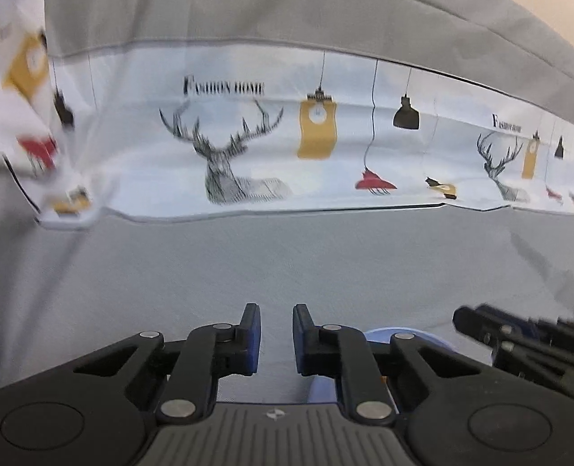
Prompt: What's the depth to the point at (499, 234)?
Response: The distance between the lens and the point at (499, 234) is 506 mm.

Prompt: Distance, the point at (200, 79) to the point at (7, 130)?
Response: The 3D distance between the point at (200, 79) and the point at (7, 130) comes to 281 mm.

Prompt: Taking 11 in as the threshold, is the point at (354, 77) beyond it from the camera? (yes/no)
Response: Yes.

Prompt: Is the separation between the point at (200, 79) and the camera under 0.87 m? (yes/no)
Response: Yes.

